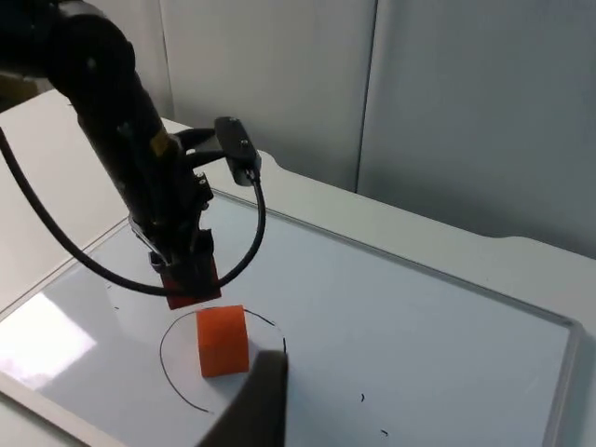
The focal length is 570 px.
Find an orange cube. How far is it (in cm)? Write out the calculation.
Location: (222, 334)
Edge pixels: (219, 308), (226, 373)
Size in the image = sqrt((226 - 219)^2 + (373 - 308)^2) = 65 px
Actual size ≈ 6.8 cm
Distance = focal length * actual size / size in the image = 570 * 6.8 / 65 = 59.6 cm
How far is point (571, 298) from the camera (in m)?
0.703
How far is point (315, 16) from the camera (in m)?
0.792
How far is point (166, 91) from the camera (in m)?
1.040
